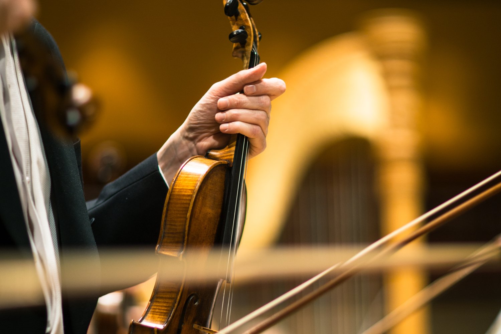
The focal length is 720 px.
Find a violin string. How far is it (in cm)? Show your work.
Position in the image: (236, 220)
Edges: (224, 325), (254, 42)
Size in pixels = √((254 − 224)² + (325 − 42)²) = 285 px
Actual size ≈ 32.0 cm
Distance from the camera = focal length × actual size ÷ size in pixels = 720 × 32.0 ÷ 285 = 80.8 cm
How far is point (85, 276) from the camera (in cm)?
75.6
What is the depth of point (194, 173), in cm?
78.1
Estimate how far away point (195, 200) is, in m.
0.768
